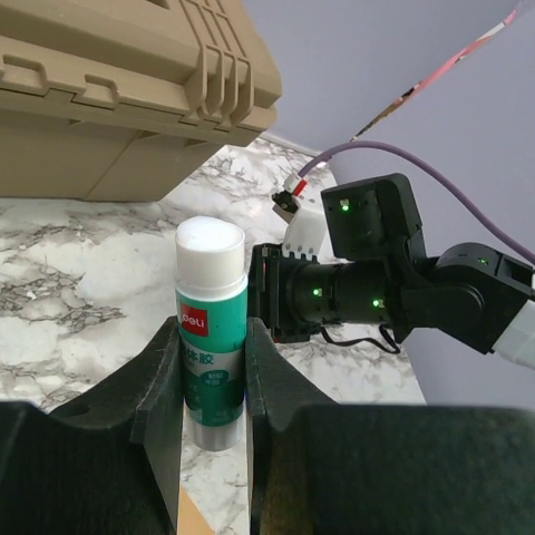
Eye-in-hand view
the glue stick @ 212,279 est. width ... 1.8 centimetres.
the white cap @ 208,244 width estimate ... 1.7 centimetres.
